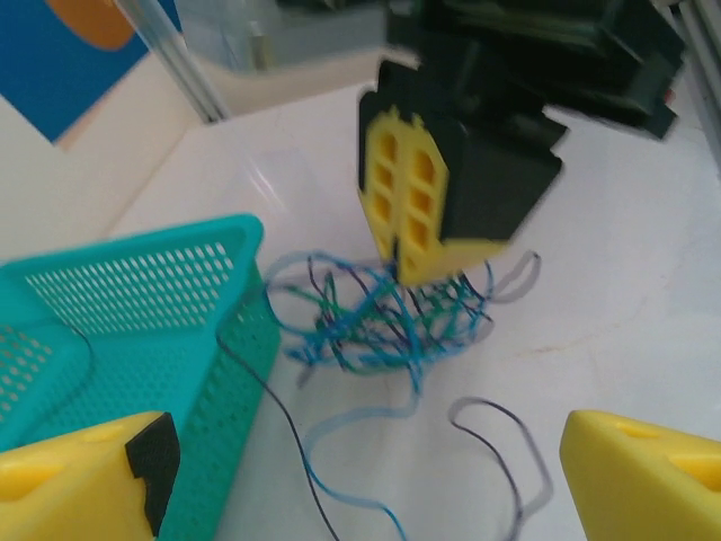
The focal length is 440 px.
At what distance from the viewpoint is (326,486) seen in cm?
27.6

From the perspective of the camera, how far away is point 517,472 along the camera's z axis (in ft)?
0.791

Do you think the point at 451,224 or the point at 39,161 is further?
the point at 39,161

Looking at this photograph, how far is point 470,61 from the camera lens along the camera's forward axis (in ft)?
0.380

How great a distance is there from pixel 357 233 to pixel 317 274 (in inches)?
2.18

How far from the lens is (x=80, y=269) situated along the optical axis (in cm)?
39.8

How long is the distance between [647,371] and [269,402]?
0.821ft

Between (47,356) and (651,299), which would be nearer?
(651,299)

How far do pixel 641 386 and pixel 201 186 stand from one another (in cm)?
56.2

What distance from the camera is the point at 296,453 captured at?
0.299m

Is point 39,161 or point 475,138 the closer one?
point 475,138

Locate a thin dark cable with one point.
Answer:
[248, 369]

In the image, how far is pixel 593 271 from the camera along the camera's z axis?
0.303m

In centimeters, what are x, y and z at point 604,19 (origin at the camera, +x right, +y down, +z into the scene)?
(5.2, -5.3, 9.4)

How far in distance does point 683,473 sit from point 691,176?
0.337 meters

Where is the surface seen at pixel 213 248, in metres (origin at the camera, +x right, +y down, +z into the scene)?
(-0.113, -0.016, 0.340)

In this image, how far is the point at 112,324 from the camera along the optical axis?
0.436 meters

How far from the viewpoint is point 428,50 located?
4.93 inches
